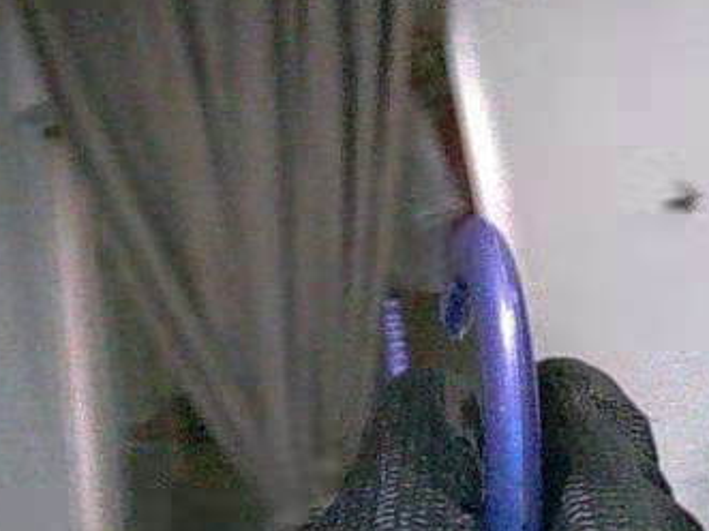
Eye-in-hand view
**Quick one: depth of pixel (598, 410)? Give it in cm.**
7.9

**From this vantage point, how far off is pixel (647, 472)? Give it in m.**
0.071

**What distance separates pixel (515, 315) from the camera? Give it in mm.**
77

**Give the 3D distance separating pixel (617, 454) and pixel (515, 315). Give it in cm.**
1.5

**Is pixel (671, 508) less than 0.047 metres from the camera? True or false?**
False.

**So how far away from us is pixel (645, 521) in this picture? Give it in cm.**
6.4

